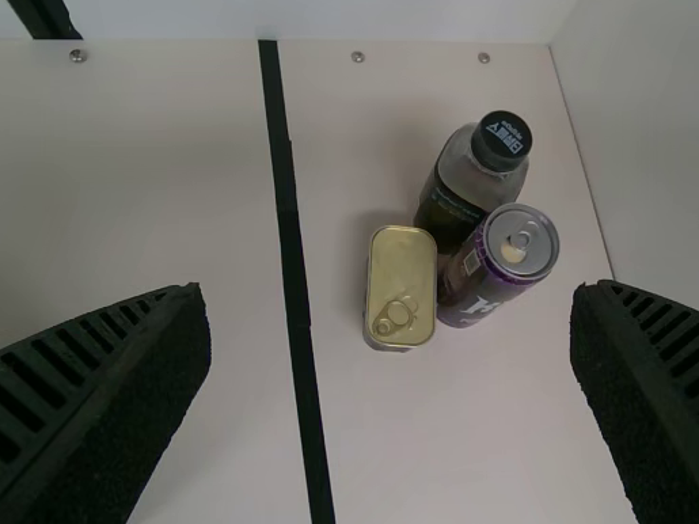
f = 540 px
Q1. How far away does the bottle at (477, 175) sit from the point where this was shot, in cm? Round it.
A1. 38 cm.

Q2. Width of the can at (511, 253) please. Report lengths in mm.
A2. 53 mm.

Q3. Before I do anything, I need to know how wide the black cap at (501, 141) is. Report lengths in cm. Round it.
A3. 4 cm.

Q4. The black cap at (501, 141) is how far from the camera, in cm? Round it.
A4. 36 cm.

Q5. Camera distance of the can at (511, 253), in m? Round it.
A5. 0.35 m.

